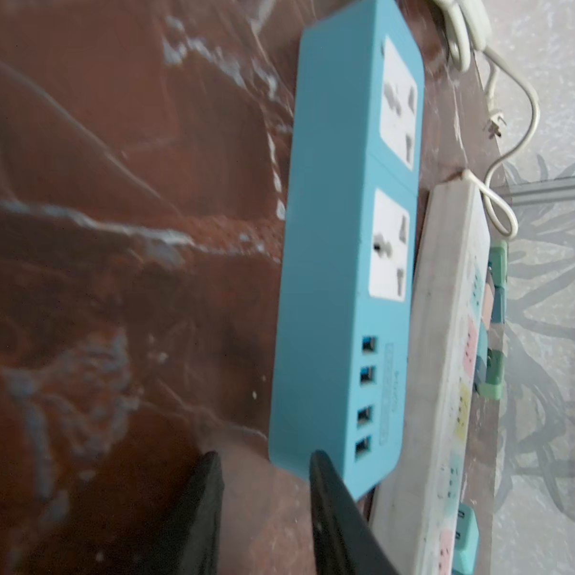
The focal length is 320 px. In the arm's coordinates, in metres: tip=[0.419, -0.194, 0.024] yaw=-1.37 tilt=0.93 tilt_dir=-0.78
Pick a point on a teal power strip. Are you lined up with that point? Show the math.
Teal power strip: pixel (355, 162)
Where the gripper would land if it went straight down: (229, 455)
Gap right in the image ≈ 0.028 m
Gap up in the image ≈ 0.088 m
Image right, in the arm's axes = (cos(yaw), sin(yaw)) = (cos(-1.37), sin(-1.37)) = (0.199, -0.980)
Image up, in the arm's axes = (-sin(yaw), cos(yaw)) = (0.980, 0.199)
Move = gap right × image right + gap up × image up = 0.028 × (0.199, -0.980) + 0.088 × (0.980, 0.199) = (0.092, -0.010) m
New position = tip + move = (0.419, -0.194) + (0.092, -0.010) = (0.511, -0.204) m
Length of the move = √(0.092² + (-0.010)²) = 0.093 m
Lined up (within 0.02 m)? 0.093 ≥ 0.02, so no
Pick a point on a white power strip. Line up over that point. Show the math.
White power strip: pixel (416, 500)
Where the gripper would land if it went straight down: (229, 455)
Gap right in the image ≈ 0.111 m
Gap up in the image ≈ -0.055 m
Image right, in the arm's axes = (cos(yaw), sin(yaw)) = (cos(-1.37), sin(-1.37)) = (0.199, -0.980)
Image up, in the arm's axes = (-sin(yaw), cos(yaw)) = (0.980, 0.199)
Move = gap right × image right + gap up × image up = 0.111 × (0.199, -0.980) + (-0.055) × (0.980, 0.199) = (-0.032, -0.120) m
New position = tip + move = (0.419, -0.194) + (-0.032, -0.120) = (0.387, -0.314) m
Length of the move = √((-0.032)² + (-0.120)²) = 0.124 m
Lined up to begin with (within 0.02 m)? 0.124 ≥ 0.02, so no
